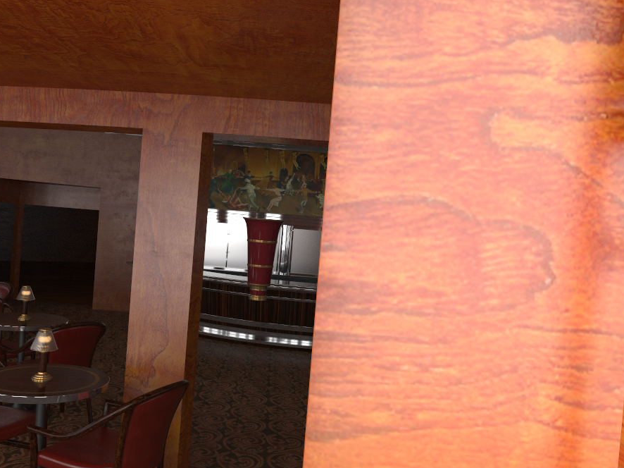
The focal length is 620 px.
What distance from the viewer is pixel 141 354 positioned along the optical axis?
3.46 metres

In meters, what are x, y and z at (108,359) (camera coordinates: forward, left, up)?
(8.28, 2.73, -1.69)

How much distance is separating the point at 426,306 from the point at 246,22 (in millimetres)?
1501

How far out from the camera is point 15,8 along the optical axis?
216 centimetres

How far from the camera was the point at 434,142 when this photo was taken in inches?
36.9

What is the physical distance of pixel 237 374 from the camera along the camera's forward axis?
808cm

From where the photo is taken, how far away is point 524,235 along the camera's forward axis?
3.08 ft

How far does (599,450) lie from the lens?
94 centimetres

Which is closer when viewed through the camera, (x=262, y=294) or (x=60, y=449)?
(x=60, y=449)

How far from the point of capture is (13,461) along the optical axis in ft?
12.4

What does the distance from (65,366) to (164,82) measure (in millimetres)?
1608

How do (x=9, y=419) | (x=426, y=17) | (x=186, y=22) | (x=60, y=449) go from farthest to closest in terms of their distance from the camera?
(x=9, y=419), (x=60, y=449), (x=186, y=22), (x=426, y=17)

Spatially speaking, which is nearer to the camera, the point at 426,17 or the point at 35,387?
the point at 426,17

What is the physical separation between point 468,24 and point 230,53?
5.72 feet

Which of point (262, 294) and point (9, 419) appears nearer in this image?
point (9, 419)

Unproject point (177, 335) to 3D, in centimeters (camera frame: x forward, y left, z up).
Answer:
(344, 75, -56)

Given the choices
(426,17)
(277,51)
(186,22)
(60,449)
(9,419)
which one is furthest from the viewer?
(9,419)

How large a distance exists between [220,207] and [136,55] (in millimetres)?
10274

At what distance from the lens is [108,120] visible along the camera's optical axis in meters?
3.48

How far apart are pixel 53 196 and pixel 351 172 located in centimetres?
1311

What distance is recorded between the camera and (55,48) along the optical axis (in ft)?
8.68

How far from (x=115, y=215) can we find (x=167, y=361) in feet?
31.6

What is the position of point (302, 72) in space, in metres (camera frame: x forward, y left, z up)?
(2.76, 0.04, 0.71)
